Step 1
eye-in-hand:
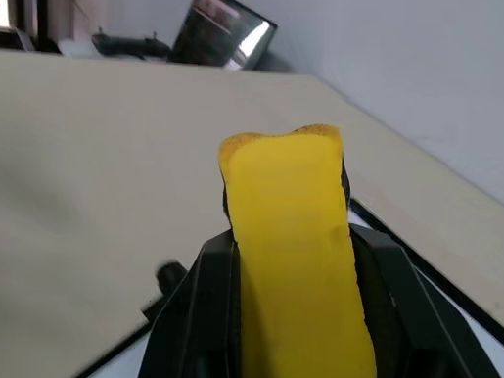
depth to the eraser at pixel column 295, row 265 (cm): 7.9
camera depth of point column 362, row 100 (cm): 66.2
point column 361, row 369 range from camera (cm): 7.1
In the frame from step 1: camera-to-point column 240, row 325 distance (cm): 7.1
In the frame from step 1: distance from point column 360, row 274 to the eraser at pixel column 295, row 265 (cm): 1.4
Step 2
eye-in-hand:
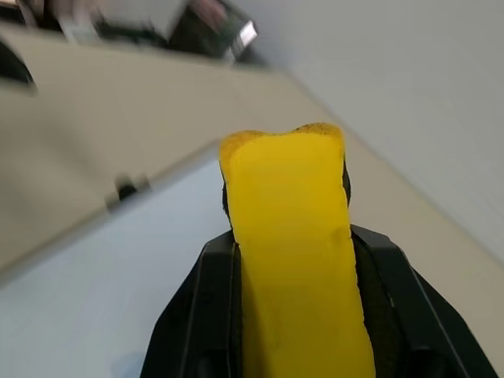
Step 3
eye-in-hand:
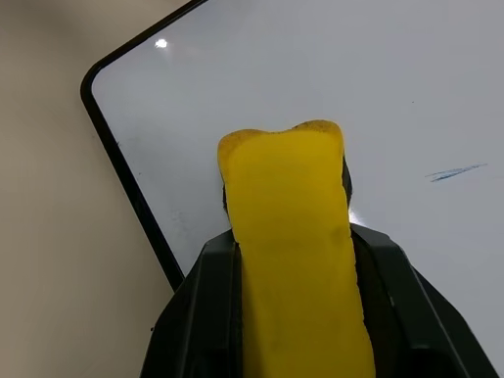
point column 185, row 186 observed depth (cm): 12.7
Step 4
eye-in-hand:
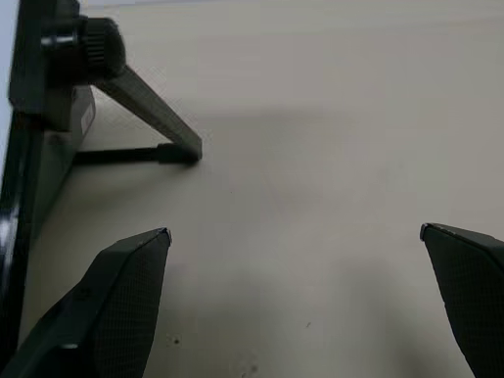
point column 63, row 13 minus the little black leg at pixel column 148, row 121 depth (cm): -4.0
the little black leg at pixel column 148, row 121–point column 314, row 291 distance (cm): 8.6
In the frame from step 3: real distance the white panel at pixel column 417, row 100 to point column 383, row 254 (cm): 6.7
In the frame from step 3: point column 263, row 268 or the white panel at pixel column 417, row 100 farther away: white panel at pixel column 417, row 100
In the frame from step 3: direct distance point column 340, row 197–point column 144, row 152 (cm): 7.6
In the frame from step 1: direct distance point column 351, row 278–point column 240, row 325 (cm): 2.4
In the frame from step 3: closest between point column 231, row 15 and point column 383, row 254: point column 383, row 254
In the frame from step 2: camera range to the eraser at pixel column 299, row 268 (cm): 7.8
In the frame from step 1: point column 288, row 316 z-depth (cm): 7.5
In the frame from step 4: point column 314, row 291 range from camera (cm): 13.2
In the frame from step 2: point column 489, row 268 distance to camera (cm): 50.5
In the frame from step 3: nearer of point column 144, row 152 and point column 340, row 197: point column 340, row 197
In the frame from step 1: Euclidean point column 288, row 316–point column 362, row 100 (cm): 63.9
